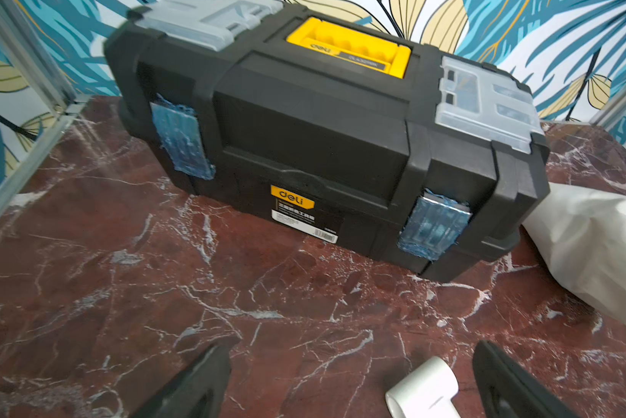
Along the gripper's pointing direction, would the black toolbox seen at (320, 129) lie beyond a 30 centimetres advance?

no

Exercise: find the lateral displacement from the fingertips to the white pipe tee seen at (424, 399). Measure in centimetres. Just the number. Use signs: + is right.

+6

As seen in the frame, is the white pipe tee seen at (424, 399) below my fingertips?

yes

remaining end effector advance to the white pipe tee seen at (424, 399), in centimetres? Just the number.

7

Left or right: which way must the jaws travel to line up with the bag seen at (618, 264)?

right

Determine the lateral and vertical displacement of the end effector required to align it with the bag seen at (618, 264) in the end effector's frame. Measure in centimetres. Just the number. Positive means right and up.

+28, -8

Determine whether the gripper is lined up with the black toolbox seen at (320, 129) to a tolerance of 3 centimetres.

no

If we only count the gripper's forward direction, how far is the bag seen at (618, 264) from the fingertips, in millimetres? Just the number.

148

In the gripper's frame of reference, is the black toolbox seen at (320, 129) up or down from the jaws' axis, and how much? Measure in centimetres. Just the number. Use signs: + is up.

+5

